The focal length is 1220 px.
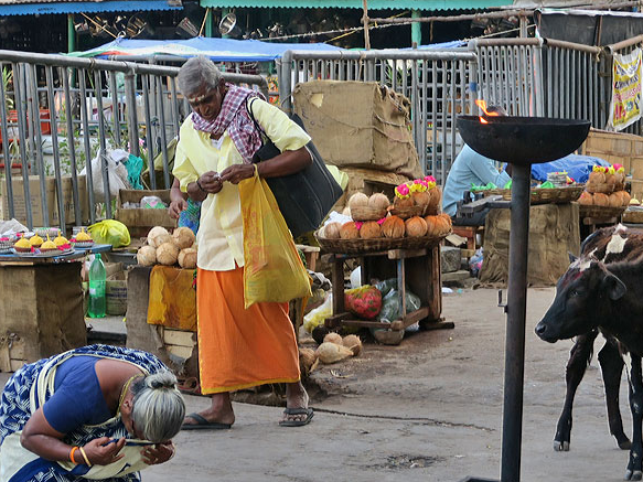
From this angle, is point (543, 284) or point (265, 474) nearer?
point (265, 474)

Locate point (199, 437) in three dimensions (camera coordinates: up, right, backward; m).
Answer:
(-0.99, -0.62, -6.16)

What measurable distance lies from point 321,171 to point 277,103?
5.19 meters

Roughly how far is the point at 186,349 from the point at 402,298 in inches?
82.3

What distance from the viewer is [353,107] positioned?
33.1ft

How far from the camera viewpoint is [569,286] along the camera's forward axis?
4.99 meters

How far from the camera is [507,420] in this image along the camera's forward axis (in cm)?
446

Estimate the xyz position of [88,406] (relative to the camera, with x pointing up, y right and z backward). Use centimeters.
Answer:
(-58, -82, -430)

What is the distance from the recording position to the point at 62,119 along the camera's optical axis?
11161 mm

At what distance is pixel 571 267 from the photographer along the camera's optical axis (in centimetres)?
508

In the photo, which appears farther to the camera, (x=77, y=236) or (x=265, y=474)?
(x=77, y=236)

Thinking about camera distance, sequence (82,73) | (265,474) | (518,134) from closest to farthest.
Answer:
(518,134) → (265,474) → (82,73)

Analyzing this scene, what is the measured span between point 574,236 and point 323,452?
18.6ft

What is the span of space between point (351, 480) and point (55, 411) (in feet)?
5.15

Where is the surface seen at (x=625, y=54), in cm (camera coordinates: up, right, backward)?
(236, 386, -1540)

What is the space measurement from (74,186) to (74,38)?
1650 centimetres

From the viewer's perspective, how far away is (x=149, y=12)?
25004 mm

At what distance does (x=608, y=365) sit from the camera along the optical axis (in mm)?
5873

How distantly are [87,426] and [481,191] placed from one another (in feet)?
23.8

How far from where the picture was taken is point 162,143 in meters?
9.93

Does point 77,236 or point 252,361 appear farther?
point 77,236

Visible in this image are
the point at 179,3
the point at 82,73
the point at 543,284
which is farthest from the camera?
the point at 179,3

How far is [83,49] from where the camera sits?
2628 centimetres
